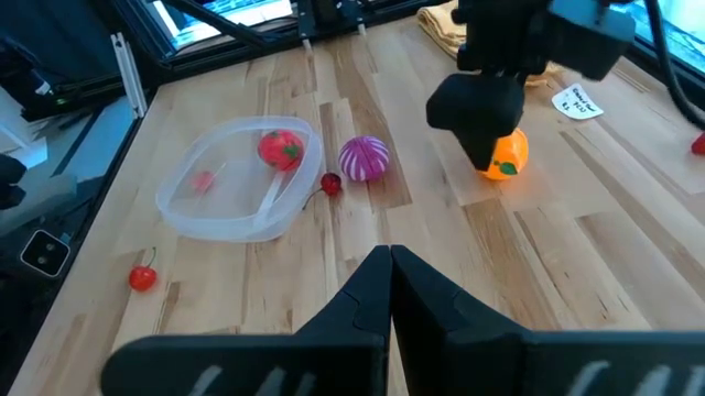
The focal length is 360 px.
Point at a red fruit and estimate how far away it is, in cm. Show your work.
Pixel: (280, 147)
Edge pixels: (280, 130), (280, 171)
Size in pixels = 171 - 130 = 41 px
Actual size ≈ 4.9 cm
Distance from the camera = focal length · actual size / size in pixels = 360 · 4.9 / 41 = 43.0 cm
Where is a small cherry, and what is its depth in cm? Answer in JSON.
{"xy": [329, 184], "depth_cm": 40.1}
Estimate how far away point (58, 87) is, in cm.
71.6
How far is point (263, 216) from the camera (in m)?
0.346
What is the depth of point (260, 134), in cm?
44.2
